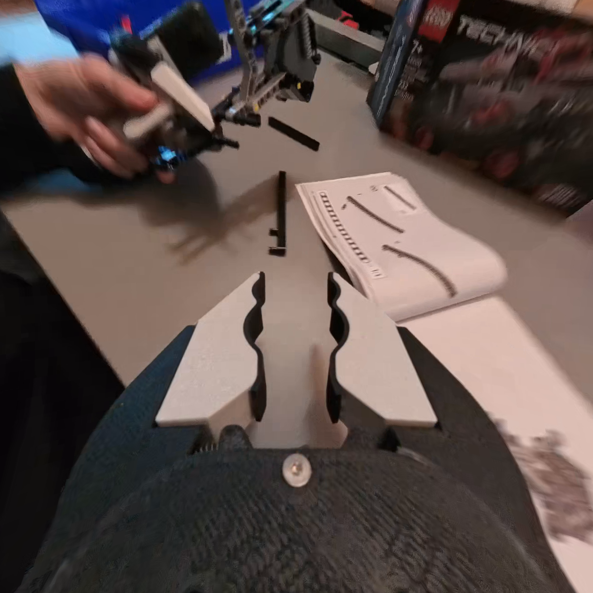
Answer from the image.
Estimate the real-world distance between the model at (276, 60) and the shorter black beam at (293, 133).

14.0 centimeters

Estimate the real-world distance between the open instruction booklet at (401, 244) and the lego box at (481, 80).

21.0 centimeters

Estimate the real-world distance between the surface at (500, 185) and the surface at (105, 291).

45.2 centimeters

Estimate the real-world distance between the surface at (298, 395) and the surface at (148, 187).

26.0 centimeters

